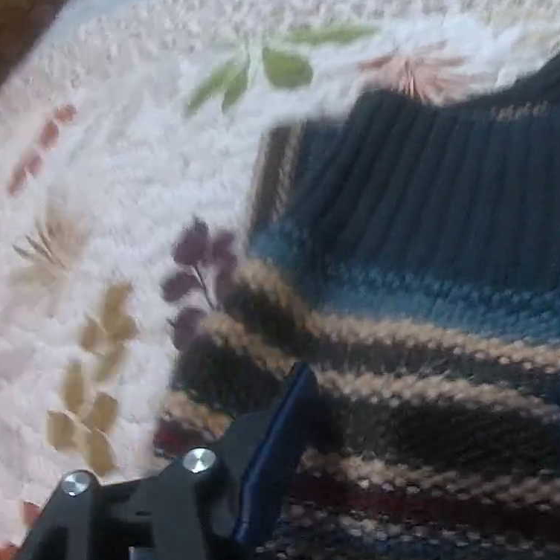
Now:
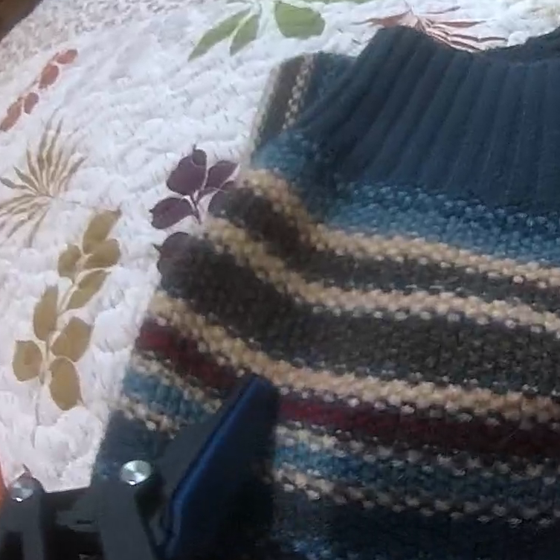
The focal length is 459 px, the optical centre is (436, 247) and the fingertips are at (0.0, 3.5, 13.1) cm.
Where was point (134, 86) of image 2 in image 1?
[133, 149]
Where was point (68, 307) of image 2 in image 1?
[93, 381]
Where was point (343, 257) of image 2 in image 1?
[337, 342]
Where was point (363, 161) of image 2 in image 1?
[352, 241]
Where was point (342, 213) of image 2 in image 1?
[335, 298]
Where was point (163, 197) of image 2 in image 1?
[171, 270]
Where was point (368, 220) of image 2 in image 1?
[359, 304]
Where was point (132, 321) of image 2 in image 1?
[154, 395]
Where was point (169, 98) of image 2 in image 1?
[167, 162]
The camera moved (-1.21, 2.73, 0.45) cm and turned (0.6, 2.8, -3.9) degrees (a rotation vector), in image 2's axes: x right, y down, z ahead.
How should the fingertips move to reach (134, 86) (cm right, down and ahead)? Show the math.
Same point in image 1: (133, 149)
Lens distortion: too large to triangulate
Estimated depth ≈ 23.2 cm
Right of the camera ≈ -19.3 cm
Down from the camera ≈ -10.3 cm
Offset = (right, down, depth) − fingertips = (-19.3, -10.3, 23.2) − (0.0, 3.5, 13.1) = (-19.3, -13.8, 10.1) cm
Between the fingers? no
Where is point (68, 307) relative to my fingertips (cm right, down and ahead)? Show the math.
Same point in image 1: (93, 381)
Lens distortion: too large to triangulate
Estimated depth ≈ 15.5 cm
Right of the camera ≈ -16.6 cm
Down from the camera ≈ 2.7 cm
Offset = (right, down, depth) − fingertips = (-16.6, 2.7, 15.5) − (0.0, 3.5, 13.1) = (-16.6, -0.8, 2.4) cm
Between the fingers? no
